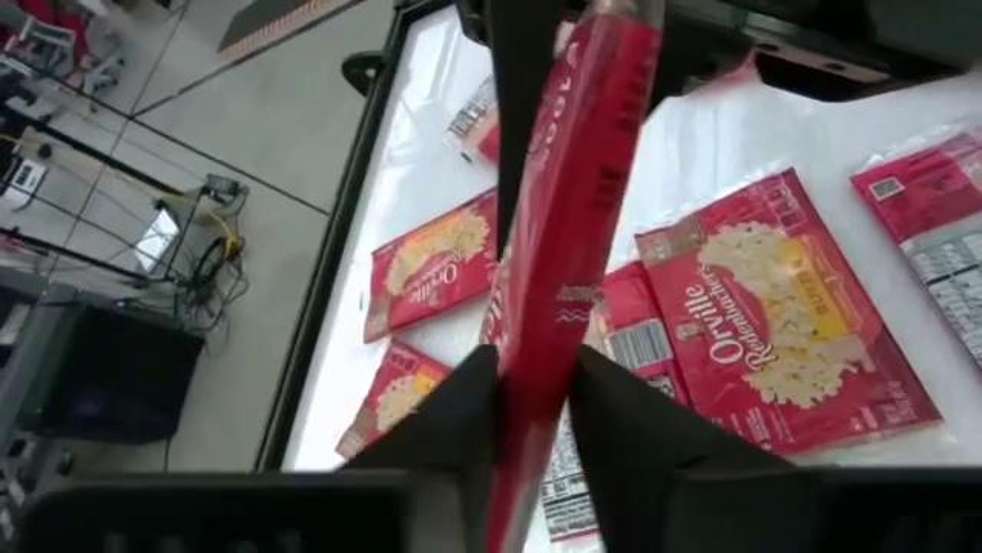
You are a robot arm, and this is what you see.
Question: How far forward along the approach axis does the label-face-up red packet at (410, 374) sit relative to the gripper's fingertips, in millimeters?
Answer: 255 millimetres

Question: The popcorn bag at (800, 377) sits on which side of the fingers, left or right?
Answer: Right

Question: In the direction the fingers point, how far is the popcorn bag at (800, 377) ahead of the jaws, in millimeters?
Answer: 129 millimetres

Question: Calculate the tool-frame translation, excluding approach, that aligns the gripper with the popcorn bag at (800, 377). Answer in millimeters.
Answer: 148 millimetres right, 79 millimetres down

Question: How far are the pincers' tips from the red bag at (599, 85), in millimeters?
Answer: 59 millimetres

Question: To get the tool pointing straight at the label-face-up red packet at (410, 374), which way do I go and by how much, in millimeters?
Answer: 79 millimetres left, 152 millimetres down

